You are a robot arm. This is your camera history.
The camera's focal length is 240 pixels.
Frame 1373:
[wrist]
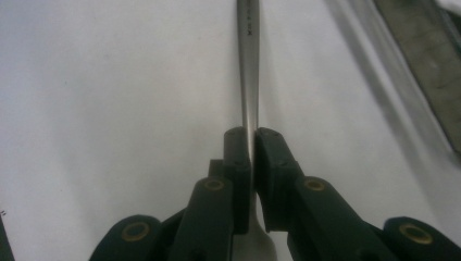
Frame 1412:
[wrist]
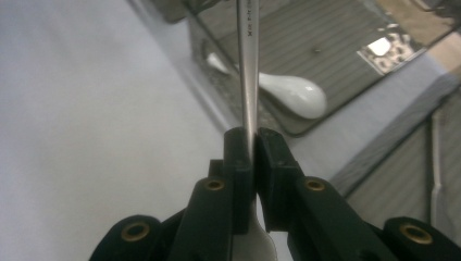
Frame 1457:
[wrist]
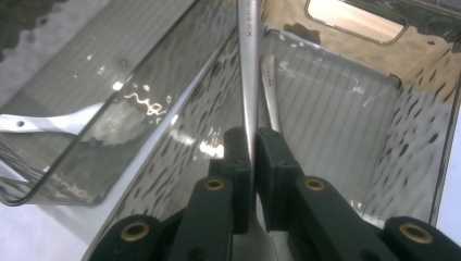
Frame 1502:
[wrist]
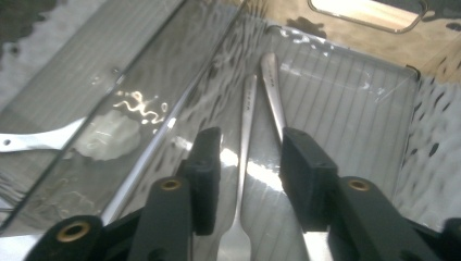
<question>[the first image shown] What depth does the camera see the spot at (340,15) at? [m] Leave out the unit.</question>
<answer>0.139</answer>
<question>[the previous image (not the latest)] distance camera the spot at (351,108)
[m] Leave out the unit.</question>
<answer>0.231</answer>
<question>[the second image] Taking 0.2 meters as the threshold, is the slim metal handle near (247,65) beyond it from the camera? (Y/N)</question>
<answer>N</answer>
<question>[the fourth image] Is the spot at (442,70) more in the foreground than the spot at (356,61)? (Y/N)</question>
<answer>Y</answer>
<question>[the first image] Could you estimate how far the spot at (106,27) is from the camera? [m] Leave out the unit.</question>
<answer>0.143</answer>
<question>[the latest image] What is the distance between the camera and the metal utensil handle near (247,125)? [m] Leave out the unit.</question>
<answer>0.204</answer>
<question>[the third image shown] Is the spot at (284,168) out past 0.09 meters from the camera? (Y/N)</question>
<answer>N</answer>
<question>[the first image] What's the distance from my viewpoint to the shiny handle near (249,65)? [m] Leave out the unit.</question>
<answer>0.099</answer>
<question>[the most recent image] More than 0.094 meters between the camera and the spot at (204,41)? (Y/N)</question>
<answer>Y</answer>
